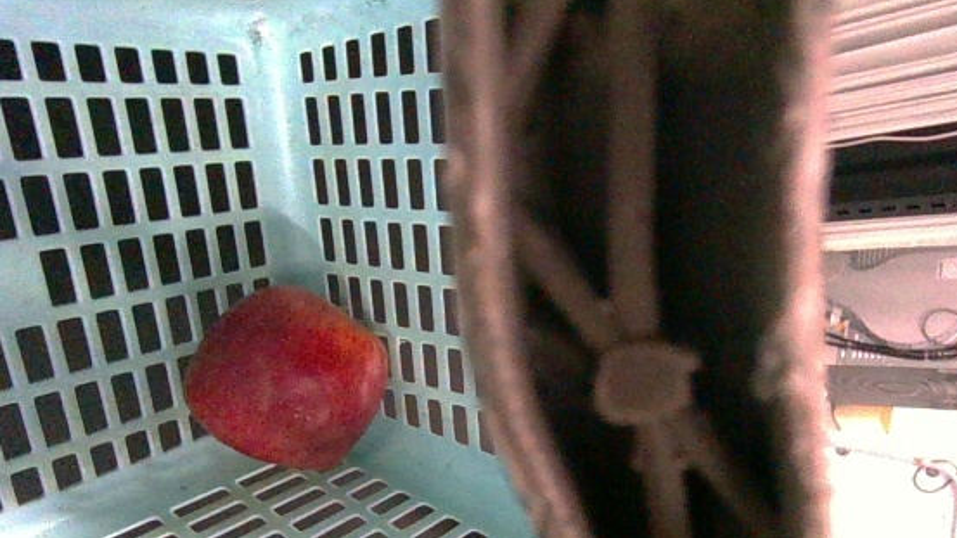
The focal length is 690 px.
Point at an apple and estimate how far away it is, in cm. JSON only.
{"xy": [286, 376], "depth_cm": 27.1}
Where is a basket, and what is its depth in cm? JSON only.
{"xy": [220, 94], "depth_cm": 29.3}
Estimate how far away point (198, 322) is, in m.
0.306
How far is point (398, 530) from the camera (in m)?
0.294
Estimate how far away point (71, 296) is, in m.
0.266
